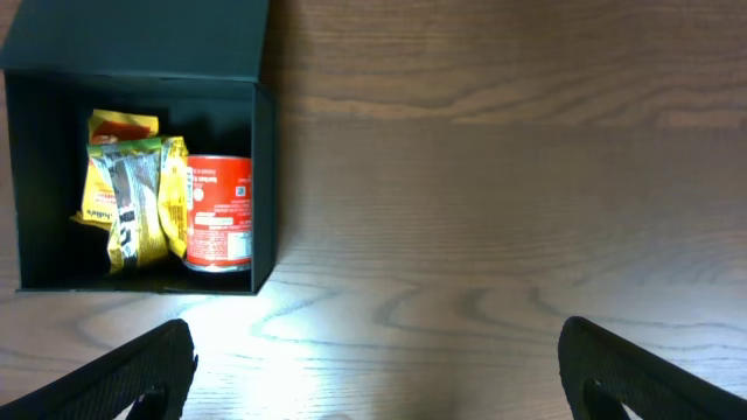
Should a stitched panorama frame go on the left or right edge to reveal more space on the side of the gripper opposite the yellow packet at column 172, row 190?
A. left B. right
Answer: B
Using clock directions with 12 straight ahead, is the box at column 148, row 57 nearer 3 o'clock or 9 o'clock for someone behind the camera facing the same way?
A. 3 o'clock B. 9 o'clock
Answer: B
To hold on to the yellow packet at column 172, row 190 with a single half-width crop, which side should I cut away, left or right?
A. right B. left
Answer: A
